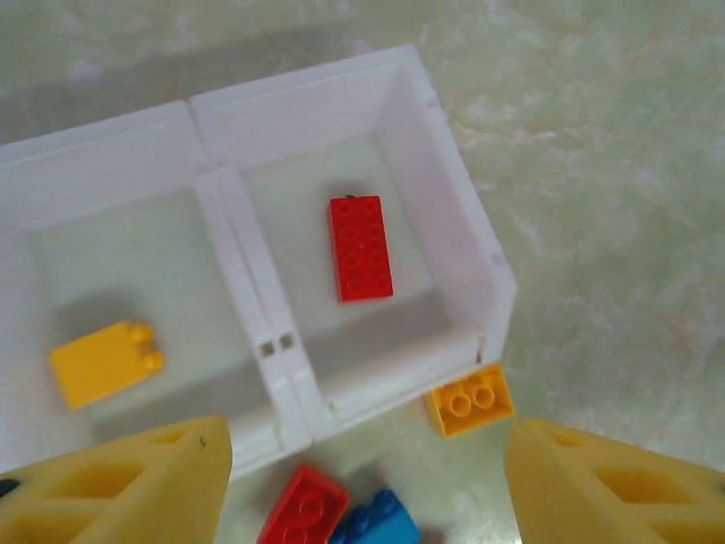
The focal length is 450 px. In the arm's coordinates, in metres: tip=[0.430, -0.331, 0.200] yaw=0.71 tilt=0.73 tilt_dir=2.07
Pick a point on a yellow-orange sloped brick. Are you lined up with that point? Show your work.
Yellow-orange sloped brick: at (104, 359)
Going straight down, the gripper lands at: (321, 384)
Offset right in the image ≈ -0.107 m
Offset up in the image ≈ 0.009 m
Image right, in the arm's axes = (cos(yaw), sin(yaw)) = (cos(0.71), sin(0.71)) = (0.758, 0.652)
Image up, in the arm's axes = (-sin(yaw), cos(yaw)) = (-0.652, 0.758)
Move = offset right × image right + offset up × image up = -0.107 × (0.758, 0.652) + 0.009 × (-0.652, 0.758) = (-0.087, -0.063) m
New position = tip + move = (0.430, -0.331) + (-0.087, -0.063) = (0.343, -0.394) m
Distance to move = √((-0.087)² + (-0.063)²) = 0.107 m
Lined up (within 0.02 m)? 0.107 ≥ 0.02, so no
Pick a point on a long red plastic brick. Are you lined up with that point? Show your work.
Long red plastic brick: at (360, 248)
Going straight down, the gripper lands at: (321, 384)
Offset right in the image ≈ 0.025 m
Offset up in the image ≈ 0.078 m
Image right, in the arm's axes = (cos(yaw), sin(yaw)) = (cos(0.71), sin(0.71)) = (0.758, 0.652)
Image up, in the arm's axes = (-sin(yaw), cos(yaw)) = (-0.652, 0.758)
Move = offset right × image right + offset up × image up = 0.025 × (0.758, 0.652) + 0.078 × (-0.652, 0.758) = (-0.032, 0.075) m
New position = tip + move = (0.430, -0.331) + (-0.032, 0.075) = (0.398, -0.256) m
Distance to move = √((-0.032)² + 0.075²) = 0.082 m
Lined up (within 0.02 m)? 0.082 ≥ 0.02, so no
